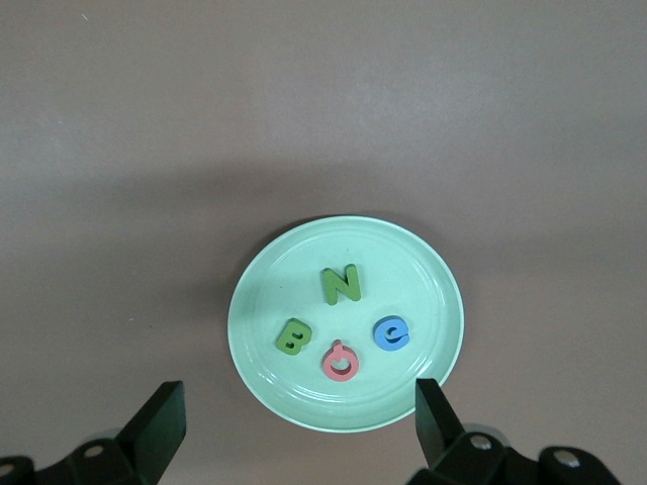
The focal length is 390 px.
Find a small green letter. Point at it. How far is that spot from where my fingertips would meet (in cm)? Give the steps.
Where the fingertips would meet: at (299, 386), depth ≈ 16.4 cm
Small green letter: at (347, 285), depth ≈ 33.4 cm
Forward = object depth − fingertip depth = 33.4 − 16.4 = 17.0 cm
Right of the fingertips ≈ 2.9 cm
Down from the fingertips ≈ -2.5 cm
Total distance = √(forward² + right² + down²) = √(17.0² + 2.9² + (-2.5)²) = 17.4 cm
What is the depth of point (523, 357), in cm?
36.6
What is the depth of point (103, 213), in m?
0.325
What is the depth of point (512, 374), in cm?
36.9
